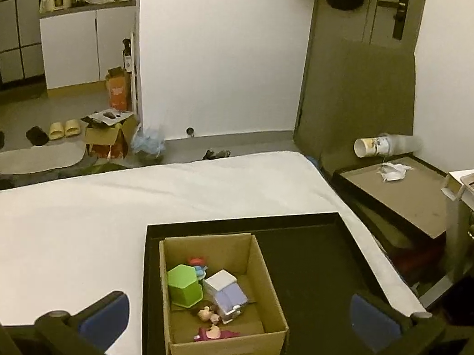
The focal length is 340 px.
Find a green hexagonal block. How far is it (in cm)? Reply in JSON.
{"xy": [184, 283], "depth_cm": 52.3}
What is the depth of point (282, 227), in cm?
73.4
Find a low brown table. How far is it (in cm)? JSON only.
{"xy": [396, 196], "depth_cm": 88.4}
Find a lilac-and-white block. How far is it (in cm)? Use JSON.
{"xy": [227, 294], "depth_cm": 52.7}
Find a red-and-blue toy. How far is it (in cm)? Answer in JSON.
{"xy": [197, 265], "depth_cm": 57.5}
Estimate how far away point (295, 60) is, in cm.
172.8
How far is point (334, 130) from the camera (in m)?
1.025
